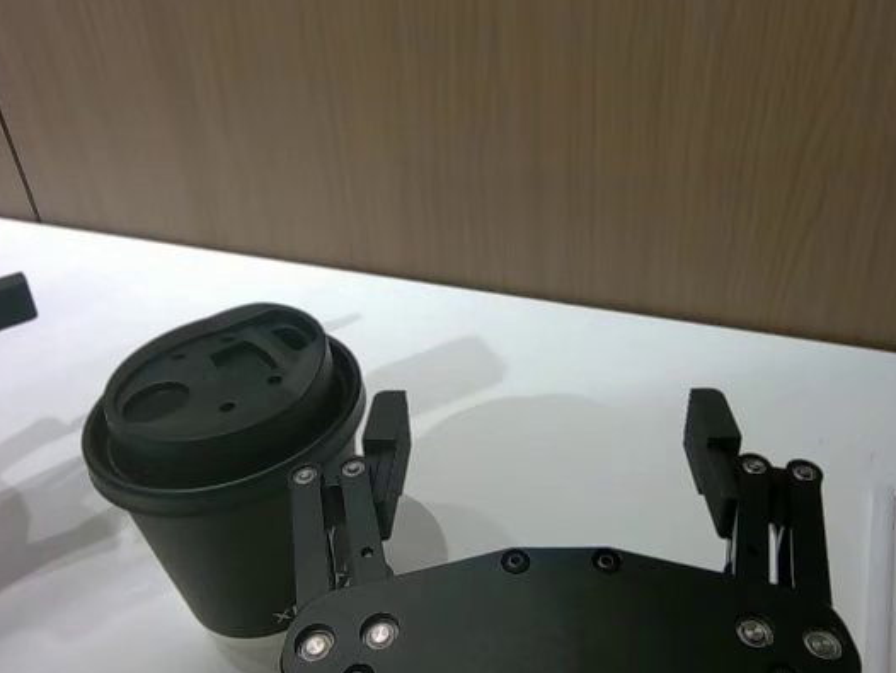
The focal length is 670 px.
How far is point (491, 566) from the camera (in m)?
0.116
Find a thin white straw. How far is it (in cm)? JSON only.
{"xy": [878, 580], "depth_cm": 26.4}
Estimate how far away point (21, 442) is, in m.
0.347
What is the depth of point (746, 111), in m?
0.365
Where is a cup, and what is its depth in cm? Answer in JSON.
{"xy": [215, 546], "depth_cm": 20.1}
